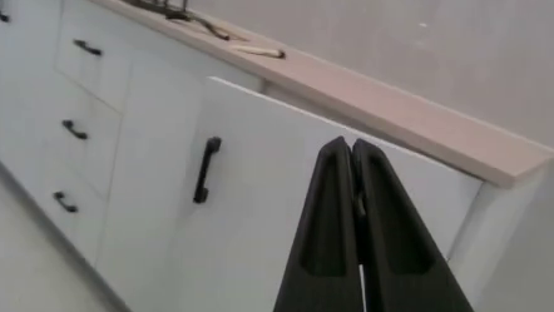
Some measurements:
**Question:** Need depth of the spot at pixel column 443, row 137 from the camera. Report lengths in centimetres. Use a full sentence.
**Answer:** The spot at pixel column 443, row 137 lies at roughly 54.2 centimetres from the camera.

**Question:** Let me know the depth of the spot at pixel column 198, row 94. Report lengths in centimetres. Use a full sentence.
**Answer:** The camera sees the spot at pixel column 198, row 94 at a depth of 81.6 centimetres.

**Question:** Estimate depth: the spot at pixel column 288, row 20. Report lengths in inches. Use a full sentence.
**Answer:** The distance between the lens and the spot at pixel column 288, row 20 is 55.0 inches.

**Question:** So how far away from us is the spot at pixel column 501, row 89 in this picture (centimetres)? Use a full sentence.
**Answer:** From where the picture was taken, the spot at pixel column 501, row 89 is about 93.0 centimetres away.

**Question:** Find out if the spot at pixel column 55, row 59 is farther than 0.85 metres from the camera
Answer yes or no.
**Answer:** yes

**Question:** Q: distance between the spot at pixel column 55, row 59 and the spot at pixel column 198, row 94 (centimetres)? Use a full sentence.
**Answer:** The straight-line distance between the spot at pixel column 55, row 59 and the spot at pixel column 198, row 94 is 68.2 centimetres.

